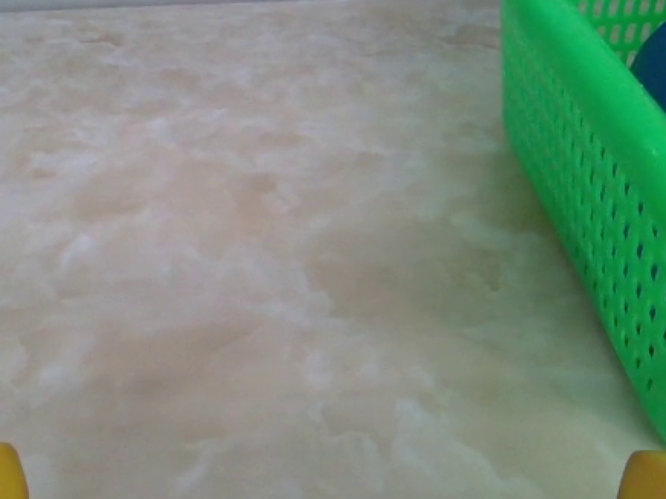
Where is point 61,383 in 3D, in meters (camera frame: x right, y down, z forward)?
(-0.087, 0.043, 0.188)

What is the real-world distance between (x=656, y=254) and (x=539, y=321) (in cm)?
6.0

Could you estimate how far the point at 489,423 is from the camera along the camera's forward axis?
7.03 inches

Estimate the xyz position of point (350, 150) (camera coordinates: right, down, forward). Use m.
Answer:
(0.008, -0.045, 0.272)

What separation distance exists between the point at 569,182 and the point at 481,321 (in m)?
0.05

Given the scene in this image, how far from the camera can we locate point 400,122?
0.29 m

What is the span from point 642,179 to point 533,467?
0.09m

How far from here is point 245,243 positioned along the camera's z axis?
0.23 meters

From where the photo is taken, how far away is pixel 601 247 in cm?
18.6

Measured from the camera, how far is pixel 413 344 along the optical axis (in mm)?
199

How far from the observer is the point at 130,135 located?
28.3 cm

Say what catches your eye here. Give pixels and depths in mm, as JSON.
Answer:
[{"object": "basket wall", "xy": [601, 209], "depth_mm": 179}]

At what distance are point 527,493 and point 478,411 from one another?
0.03 meters

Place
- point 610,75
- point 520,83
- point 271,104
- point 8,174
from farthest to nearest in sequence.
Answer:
point 271,104 → point 8,174 → point 520,83 → point 610,75

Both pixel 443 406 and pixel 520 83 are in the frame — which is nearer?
pixel 443 406

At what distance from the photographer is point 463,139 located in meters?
0.28

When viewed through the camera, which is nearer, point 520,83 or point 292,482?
point 292,482

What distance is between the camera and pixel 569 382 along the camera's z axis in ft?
0.62
